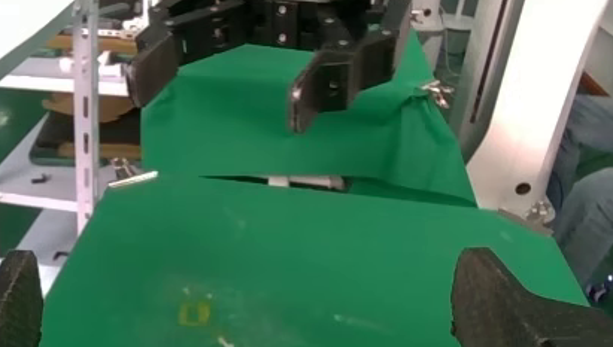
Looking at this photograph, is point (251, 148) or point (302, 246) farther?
point (251, 148)

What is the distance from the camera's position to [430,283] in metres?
0.777

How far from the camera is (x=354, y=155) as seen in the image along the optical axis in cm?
144.4

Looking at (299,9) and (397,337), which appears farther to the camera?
(397,337)

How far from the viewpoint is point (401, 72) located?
57.12 inches

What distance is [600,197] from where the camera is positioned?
1734 mm

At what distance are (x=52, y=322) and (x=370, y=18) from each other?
44.7 cm

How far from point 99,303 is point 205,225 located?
7.63 inches

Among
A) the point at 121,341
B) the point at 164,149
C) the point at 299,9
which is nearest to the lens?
the point at 299,9

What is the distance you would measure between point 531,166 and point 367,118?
75.5 centimetres

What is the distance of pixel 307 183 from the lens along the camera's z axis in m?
1.459

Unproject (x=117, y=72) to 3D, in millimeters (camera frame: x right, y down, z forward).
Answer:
(-439, -235, 1477)

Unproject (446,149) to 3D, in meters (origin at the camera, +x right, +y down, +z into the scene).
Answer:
(0.275, -0.045, 1.378)

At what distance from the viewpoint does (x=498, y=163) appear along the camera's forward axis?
2.004 meters

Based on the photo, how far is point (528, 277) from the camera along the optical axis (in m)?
0.810

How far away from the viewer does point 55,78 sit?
1.468m

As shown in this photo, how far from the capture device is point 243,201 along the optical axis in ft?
2.897

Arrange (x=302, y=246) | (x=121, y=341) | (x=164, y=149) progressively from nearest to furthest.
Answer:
(x=121, y=341) → (x=302, y=246) → (x=164, y=149)

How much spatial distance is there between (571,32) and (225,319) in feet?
4.799

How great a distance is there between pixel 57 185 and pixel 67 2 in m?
1.141

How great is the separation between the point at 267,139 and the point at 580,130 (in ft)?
3.650

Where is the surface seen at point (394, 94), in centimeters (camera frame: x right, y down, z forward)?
(17.3, -15.9, 139.2)

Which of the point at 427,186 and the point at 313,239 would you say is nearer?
the point at 313,239
